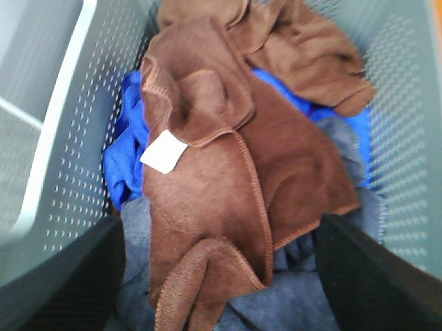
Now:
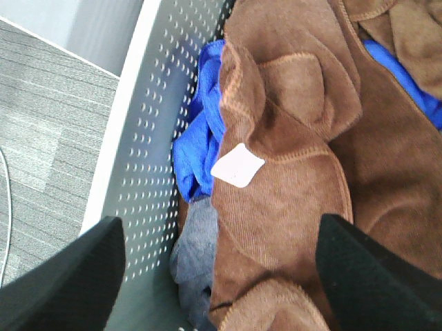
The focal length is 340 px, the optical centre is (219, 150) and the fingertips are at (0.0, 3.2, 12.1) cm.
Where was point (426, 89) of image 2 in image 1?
[298, 92]
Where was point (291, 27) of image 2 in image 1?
[194, 54]
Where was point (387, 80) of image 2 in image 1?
[270, 90]
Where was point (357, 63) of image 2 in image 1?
[247, 79]
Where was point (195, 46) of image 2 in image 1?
[118, 73]
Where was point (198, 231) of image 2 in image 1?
[132, 226]
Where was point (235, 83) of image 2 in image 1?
[154, 74]
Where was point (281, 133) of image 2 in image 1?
[196, 124]
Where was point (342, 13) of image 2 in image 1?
[232, 47]
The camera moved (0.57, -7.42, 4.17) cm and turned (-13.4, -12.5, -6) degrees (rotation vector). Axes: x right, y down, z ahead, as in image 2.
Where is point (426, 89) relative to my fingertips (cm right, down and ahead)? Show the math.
Match in image 1: (298, 92)
Lens distortion: small
Corrected for the turn = (298, 92) rotated by (13.4, 12.5, 6) degrees = (403, 10)
Parallax in y = 10 − 89 = -79 px
Pixels from centre = 10 − 150 = -140 px
Depth = (focal length × move down − pixels from centre × move ahead) / parallax = (340 × (-7.42) − (-140) × 4.17) / (-79) = (-2522.8 − (-583.8)) / (-79) = -1939 / (-79) = 24.5 cm
Right of the camera ≈ 14.7 cm
Down from the camera ≈ -4.4 cm
Offset = (right, down, depth) − fingertips = (14.7, -4.4, 24.5) − (0.0, 3.2, 12.1) = (14.7, -7.6, 12.4) cm
Between the fingers? no
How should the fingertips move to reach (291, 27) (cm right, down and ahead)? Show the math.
Match in image 1: (194, 54)
Lens distortion: small
Corrected for the turn = (194, 54) rotated by (13.4, 12.5, 6) degrees = (286, -40)
Parallax in y = -40 − 27 = -67 px
Pixels from centre = -40 − 150 = -190 px
Depth = (focal length × move down − pixels from centre × move ahead) / parallax = (340 × (-7.42) − (-190) × 4.17) / (-67) = (-2522.8 − (-792.3)) / (-67) = -1730.5 / (-67) = 25.8 cm
Right of the camera = (x − centre x) × depth / focal length = (291 − 219) × 25.8 / 340 = 5.5 cm
Down from the camera = (y − centre y) × depth / focal length = (27 − 150) × 25.8 / 340 = -9.3 cm
Offset = (right, down, depth) − fingertips = (5.5, -9.3, 25.8) − (0.0, 3.2, 12.1) = (5.5, -12.5, 13.7) cm
Between the fingers? no
